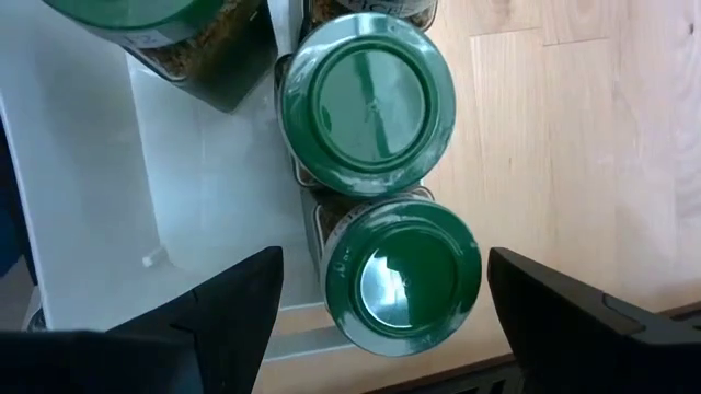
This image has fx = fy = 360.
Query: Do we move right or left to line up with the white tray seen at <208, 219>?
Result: left
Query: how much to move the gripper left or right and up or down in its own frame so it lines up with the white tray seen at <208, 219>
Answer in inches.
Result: left 3.5 inches / down 0.8 inches
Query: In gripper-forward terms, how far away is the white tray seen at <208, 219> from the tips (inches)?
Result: approx. 3.1 inches
